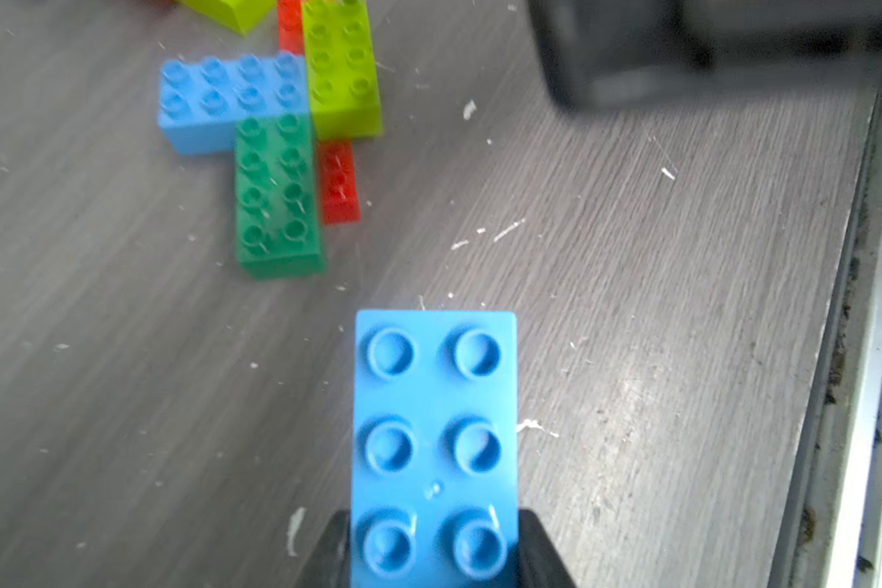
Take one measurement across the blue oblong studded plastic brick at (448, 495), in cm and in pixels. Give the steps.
True size ≈ 3.1 cm
Edges: (352, 495), (516, 495)
Apparent size = 516 − 352 = 164 px
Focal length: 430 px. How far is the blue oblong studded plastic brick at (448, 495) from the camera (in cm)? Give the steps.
Depth = focal length × true size ÷ apparent size = 430 × 3.1 ÷ 164 = 8.1 cm
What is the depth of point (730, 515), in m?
0.18
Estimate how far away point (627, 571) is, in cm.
17.3
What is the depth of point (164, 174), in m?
0.22
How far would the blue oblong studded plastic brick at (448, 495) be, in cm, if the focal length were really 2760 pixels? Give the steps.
Depth = focal length × true size ÷ apparent size = 2760 × 3.1 ÷ 164 = 52.2 cm
